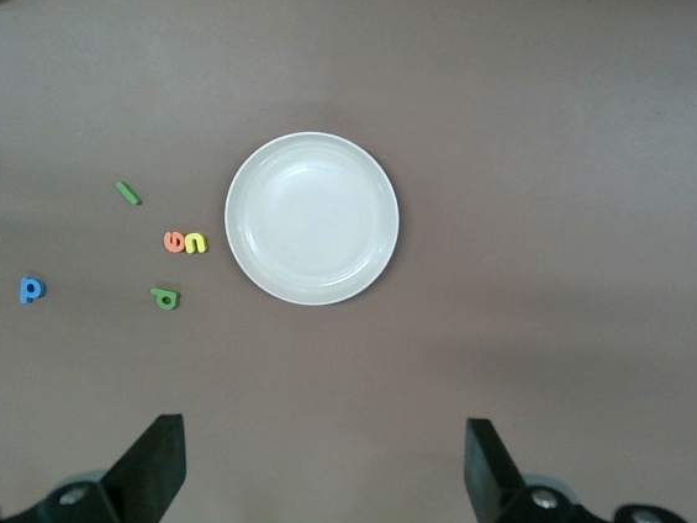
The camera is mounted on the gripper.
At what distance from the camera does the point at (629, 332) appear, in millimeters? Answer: 577 mm
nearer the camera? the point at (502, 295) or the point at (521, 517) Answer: The point at (521, 517)
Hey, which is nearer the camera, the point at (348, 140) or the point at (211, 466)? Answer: The point at (348, 140)
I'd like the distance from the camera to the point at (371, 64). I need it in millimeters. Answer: 530 mm
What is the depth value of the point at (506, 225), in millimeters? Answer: 559 mm
